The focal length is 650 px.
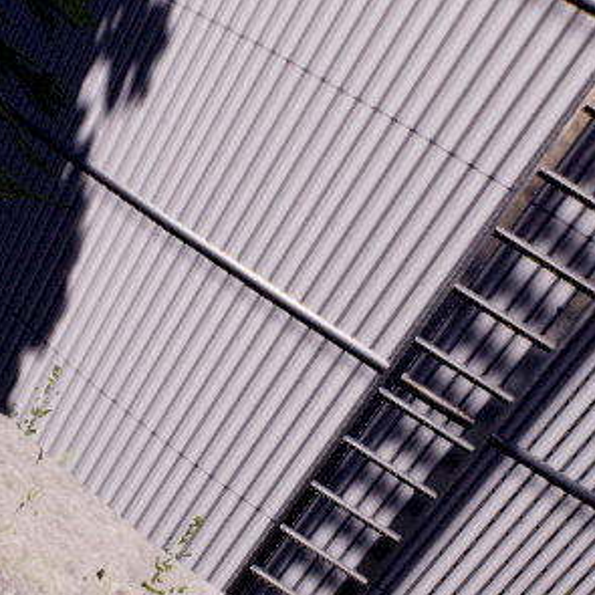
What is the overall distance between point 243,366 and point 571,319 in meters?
2.76

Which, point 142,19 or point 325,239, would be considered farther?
point 142,19

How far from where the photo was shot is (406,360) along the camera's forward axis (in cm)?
560

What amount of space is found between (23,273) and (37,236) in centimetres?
43

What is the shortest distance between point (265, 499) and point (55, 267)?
3.36m

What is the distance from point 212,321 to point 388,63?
2.63 meters

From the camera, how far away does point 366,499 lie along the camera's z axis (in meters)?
5.97

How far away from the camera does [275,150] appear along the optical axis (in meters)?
6.17

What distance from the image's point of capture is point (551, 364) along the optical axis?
5.86 metres

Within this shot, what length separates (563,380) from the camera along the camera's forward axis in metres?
5.88

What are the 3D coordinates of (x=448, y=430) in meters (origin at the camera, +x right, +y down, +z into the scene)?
(1.25, 1.16, 5.56)

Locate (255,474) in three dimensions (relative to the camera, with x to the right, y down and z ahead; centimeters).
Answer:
(-42, 173, 607)

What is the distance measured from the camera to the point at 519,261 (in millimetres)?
5796

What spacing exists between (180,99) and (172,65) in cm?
36

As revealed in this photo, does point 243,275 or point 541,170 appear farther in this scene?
point 243,275

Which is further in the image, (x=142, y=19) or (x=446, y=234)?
(x=142, y=19)

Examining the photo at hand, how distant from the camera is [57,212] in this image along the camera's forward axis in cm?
697

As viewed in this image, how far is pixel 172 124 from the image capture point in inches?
258

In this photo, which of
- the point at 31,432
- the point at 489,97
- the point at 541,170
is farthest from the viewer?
the point at 31,432

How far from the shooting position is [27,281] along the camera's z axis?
276 inches

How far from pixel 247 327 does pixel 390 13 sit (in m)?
2.84

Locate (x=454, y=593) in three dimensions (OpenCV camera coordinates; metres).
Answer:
(1.51, 2.87, 6.07)

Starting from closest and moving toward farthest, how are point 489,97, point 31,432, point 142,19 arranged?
point 489,97, point 31,432, point 142,19
